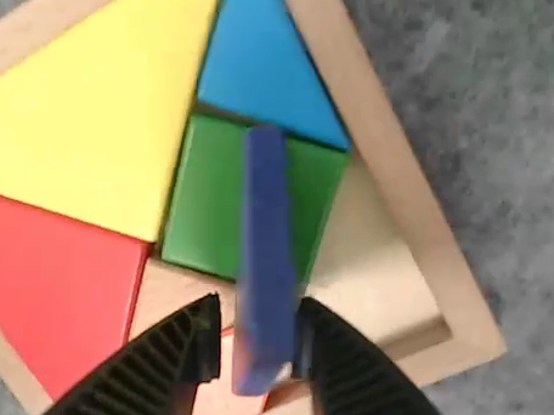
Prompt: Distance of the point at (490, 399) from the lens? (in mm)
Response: About 151 mm

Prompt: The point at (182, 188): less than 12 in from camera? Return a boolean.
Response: True

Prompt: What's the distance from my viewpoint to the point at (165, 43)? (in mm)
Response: About 125 mm

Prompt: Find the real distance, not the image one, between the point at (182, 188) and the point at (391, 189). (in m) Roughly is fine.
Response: About 0.05 m

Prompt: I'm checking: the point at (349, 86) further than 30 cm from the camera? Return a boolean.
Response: False

